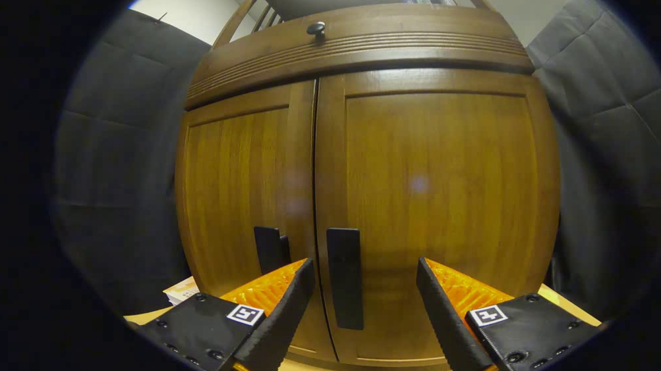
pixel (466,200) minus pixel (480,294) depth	9.7 cm
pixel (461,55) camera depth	16.0 cm
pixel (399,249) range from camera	19.7 cm
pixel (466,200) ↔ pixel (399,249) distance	8.7 cm
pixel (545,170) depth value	13.9 cm
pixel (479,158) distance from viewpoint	16.7 cm
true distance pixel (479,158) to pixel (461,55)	13.7 cm
